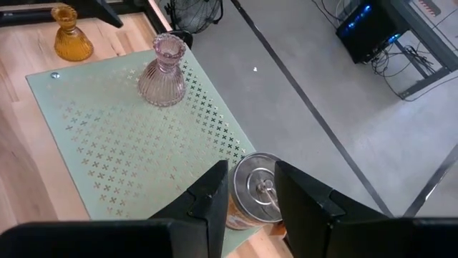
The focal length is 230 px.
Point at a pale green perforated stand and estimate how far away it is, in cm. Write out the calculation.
Position in the image: (139, 147)
Endpoints: (63, 158), (213, 88)
Apparent size = √((213 - 63)² + (158 - 88)²) = 166 px
Actual size ≈ 22.5 cm
Distance from the camera = focal length · actual size / apparent size = 230 · 22.5 / 166 = 31.2 cm
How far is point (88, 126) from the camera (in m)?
0.289
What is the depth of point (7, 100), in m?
0.402
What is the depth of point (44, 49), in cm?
46.4
